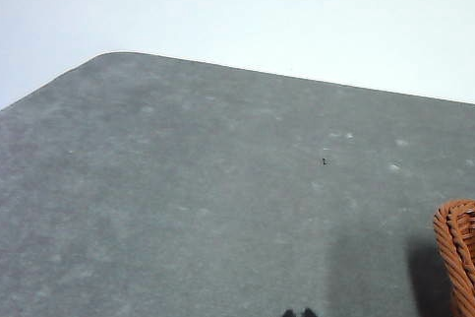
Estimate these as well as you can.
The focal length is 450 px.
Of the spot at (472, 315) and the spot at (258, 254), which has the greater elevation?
The spot at (472, 315).
